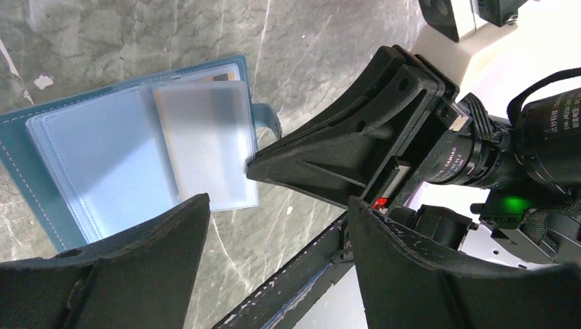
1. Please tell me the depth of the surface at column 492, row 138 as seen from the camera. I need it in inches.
7.5in, roughly.
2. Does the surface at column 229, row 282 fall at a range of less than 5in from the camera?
No.
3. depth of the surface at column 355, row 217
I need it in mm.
It's 131mm away.
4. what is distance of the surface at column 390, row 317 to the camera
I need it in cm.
It's 8.7cm away.
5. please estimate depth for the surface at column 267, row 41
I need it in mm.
Around 245mm.
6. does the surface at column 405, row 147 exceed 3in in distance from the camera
Yes.
